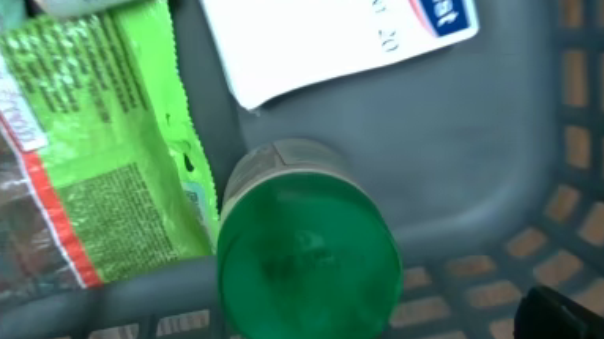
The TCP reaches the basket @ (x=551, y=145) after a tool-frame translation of 0.141 m to the right, 0.038 m down and 0.146 m forward.
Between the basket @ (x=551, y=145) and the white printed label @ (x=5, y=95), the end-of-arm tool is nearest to the white printed label.
